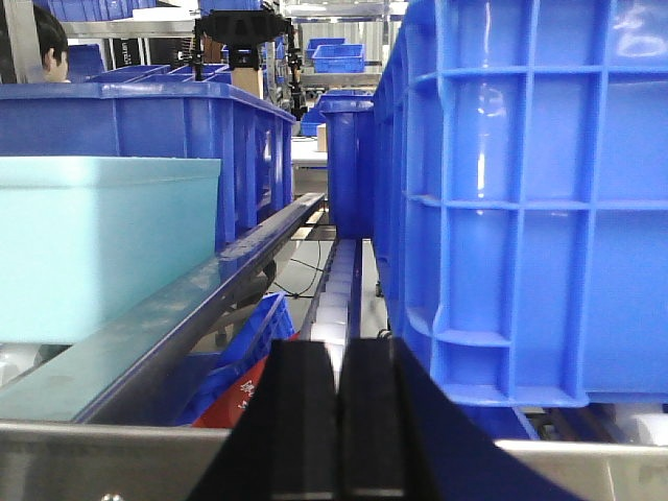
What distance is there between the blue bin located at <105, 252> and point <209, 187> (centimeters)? 21.5 cm
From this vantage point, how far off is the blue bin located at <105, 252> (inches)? 11.5 in
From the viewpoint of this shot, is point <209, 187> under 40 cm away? nope
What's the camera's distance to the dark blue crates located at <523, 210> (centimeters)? 21.6 cm
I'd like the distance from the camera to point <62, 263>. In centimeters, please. 27.9 cm
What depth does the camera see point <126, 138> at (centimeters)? 50.4 cm
